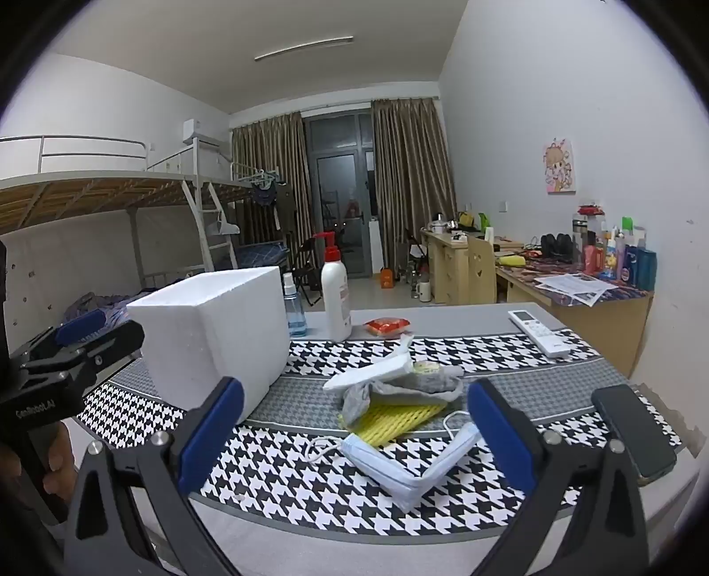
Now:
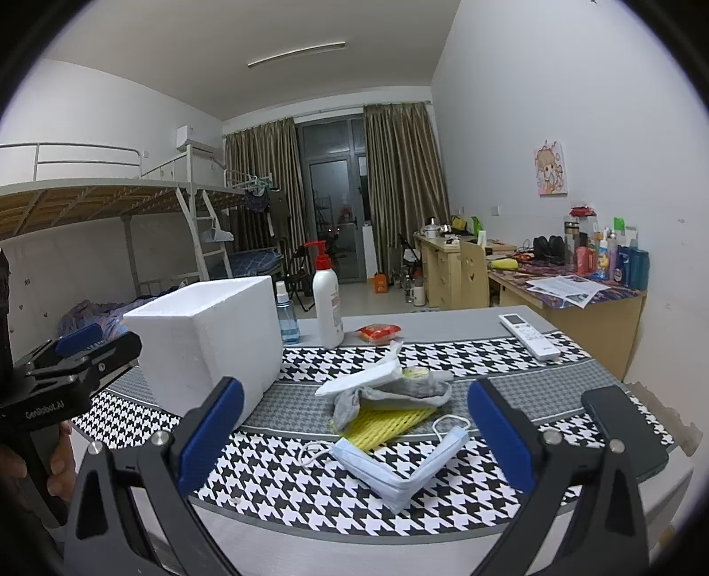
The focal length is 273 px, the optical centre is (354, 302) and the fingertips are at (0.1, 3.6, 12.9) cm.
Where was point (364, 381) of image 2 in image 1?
[375, 375]
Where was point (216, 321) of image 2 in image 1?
[222, 312]
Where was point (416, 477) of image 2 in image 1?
[427, 475]
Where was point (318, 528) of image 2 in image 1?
[325, 527]
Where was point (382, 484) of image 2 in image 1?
[392, 481]
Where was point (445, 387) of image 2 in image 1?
[456, 382]
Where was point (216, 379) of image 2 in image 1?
[219, 376]
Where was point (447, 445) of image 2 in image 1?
[459, 442]
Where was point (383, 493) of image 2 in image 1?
[393, 491]
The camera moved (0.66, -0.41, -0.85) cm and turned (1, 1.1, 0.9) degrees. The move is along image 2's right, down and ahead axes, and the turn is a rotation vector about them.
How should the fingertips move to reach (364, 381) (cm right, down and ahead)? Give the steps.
Same point in image 1: (375, 375)
Lens distortion: small
Corrected for the turn = (375, 375) rotated by (-1, -1.1, -0.9) degrees = (371, 380)
Disparity in x = 371 - 364 = 7 px, too small to triangulate
Estimated depth: about 29.2 cm
Right of the camera: about 1.1 cm
Down from the camera: about 8.7 cm
Offset = (right, down, depth) - fingertips = (1.1, 8.7, 29.2) - (0.1, 3.6, 12.9) = (1.0, 5.1, 16.3) cm
Between the fingers? no
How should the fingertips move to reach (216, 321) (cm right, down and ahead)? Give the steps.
Same point in image 1: (222, 312)
Lens distortion: small
Corrected for the turn = (222, 312) rotated by (-1, -1.1, -0.9) degrees = (216, 319)
Disparity in y = 319 - 321 = -2 px, too small to triangulate
Estimated depth: about 27.5 cm
Right of the camera: about -15.5 cm
Down from the camera: about 2.2 cm
Offset = (right, down, depth) - fingertips = (-15.5, 2.2, 27.5) - (0.1, 3.6, 12.9) = (-15.6, -1.4, 14.6) cm
Between the fingers? no
